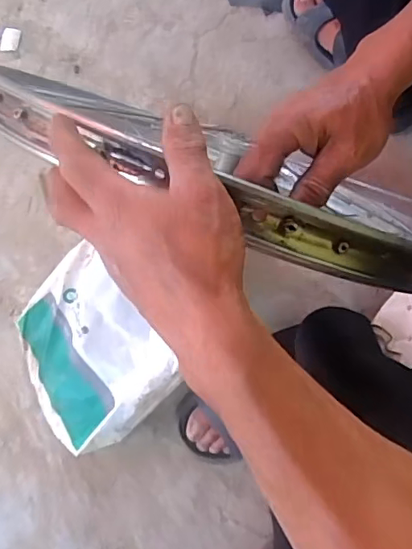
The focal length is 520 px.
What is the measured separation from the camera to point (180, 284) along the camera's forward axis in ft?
0.900

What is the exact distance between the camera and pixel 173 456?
859 millimetres

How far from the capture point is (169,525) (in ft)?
2.856

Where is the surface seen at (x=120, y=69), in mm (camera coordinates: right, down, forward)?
(-136, -339, 810)

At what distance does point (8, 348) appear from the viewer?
2.845 ft

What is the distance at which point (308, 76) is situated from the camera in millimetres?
785

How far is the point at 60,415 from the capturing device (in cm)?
81.3

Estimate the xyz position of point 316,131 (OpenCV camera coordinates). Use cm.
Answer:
(7.4, -9.7, 32.6)

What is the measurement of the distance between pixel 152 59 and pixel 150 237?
0.613 m

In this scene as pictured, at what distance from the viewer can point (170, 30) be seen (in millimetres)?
808

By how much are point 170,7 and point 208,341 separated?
2.402 feet

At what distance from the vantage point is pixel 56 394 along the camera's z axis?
814mm

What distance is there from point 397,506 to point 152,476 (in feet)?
2.077

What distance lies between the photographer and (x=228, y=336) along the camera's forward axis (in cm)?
27.3

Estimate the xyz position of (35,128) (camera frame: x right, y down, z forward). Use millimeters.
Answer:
(-118, -108, 368)
